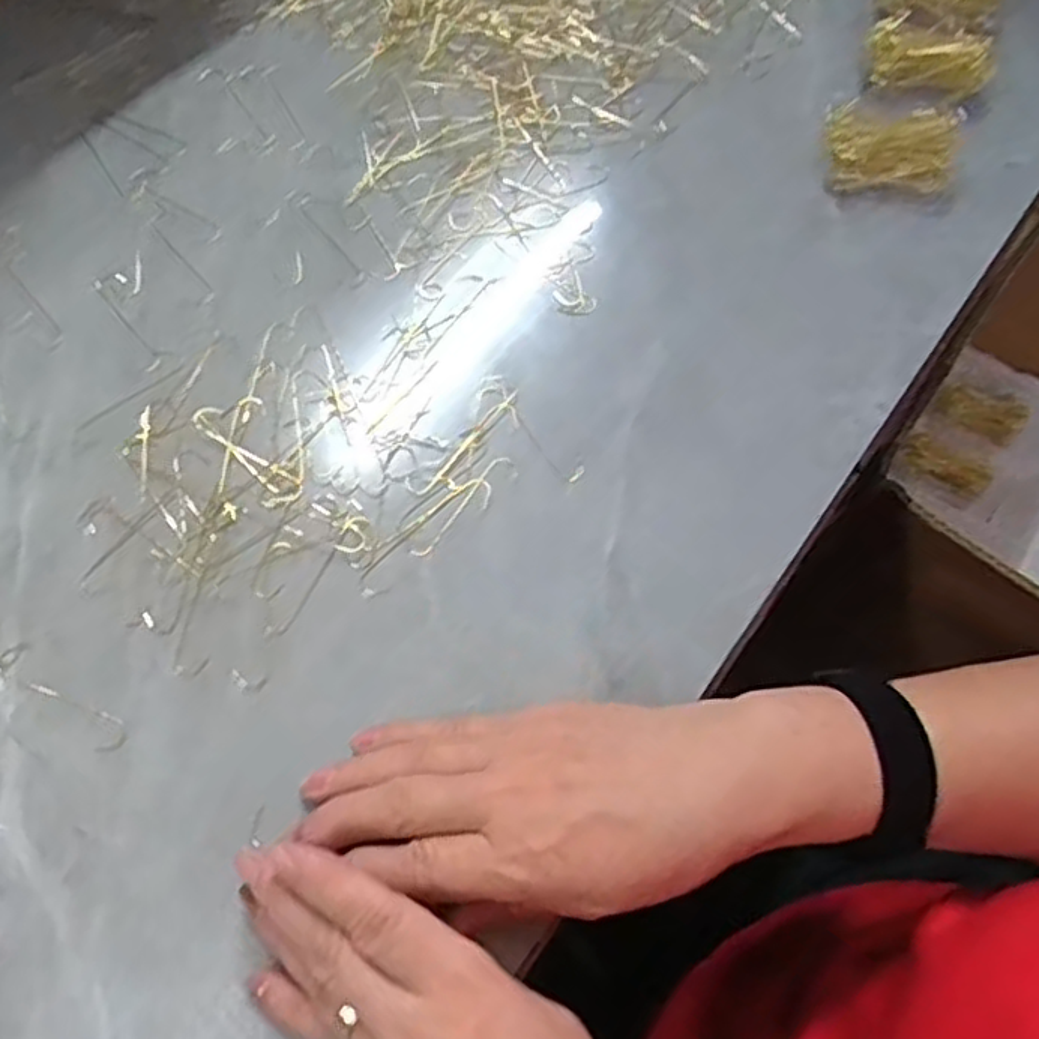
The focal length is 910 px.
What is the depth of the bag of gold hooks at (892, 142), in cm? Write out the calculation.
Edge pixels: (823, 144), (958, 144)
Physical span: about 7.3 cm
Span in pixels = 958 - 823 = 135 px
Depth = focal length * physical span / span in pixels = 910 * 7.3 / 135 = 49.2 cm
